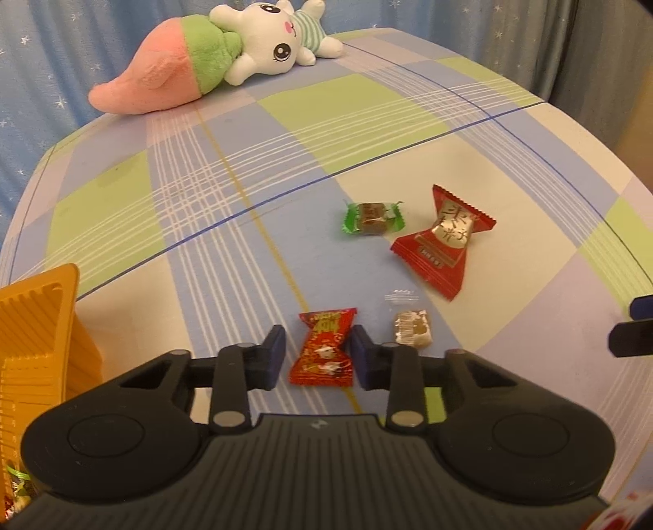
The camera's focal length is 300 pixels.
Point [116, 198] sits 10 in from the camera.
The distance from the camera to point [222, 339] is 7 in.
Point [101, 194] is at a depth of 11 in.
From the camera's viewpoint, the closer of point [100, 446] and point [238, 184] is point [100, 446].
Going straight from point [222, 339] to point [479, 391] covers 6 in.
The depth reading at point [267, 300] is 7 in.
